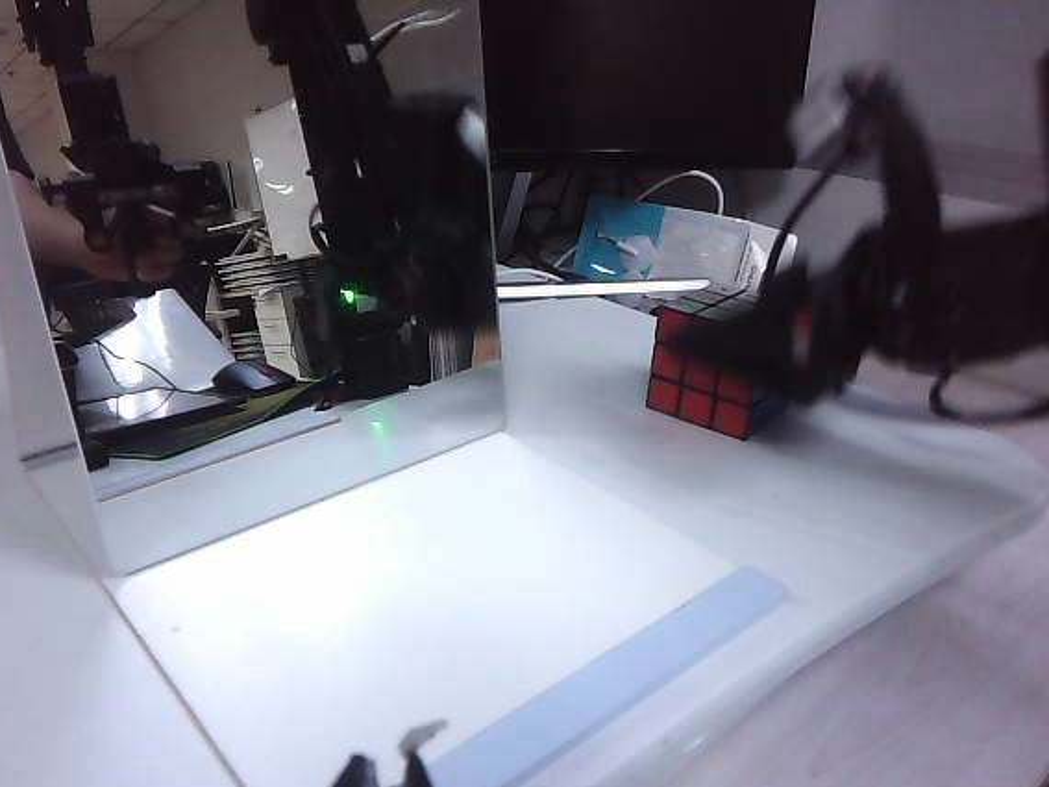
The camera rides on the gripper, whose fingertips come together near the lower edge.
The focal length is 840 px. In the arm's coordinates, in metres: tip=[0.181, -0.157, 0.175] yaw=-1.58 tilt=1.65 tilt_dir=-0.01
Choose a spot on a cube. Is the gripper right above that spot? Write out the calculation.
Cube: pixel (707, 380)
Going straight down, the gripper lands: below the image
Gap right in the image ≈ 0.126 m
Gap up in the image ≈ 0.327 m
Image right, in the arm's axes = (cos(yaw), sin(yaw)) = (cos(-1.58), sin(-1.58)) = (-0.009, -1.000)
Image up, in the arm's axes = (-sin(yaw), cos(yaw)) = (1.000, -0.009)
Move = gap right × image right + gap up × image up = 0.126 × (-0.009, -1.000) + 0.327 × (1.000, -0.009) = (0.326, -0.129) m
New position = tip + move = (0.181, -0.157) + (0.326, -0.129) = (0.507, -0.286) m
Distance to move = √(0.326² + (-0.129)²) = 0.351 m
Lined up (within 0.02 m)? 0.351 ≥ 0.02, so no
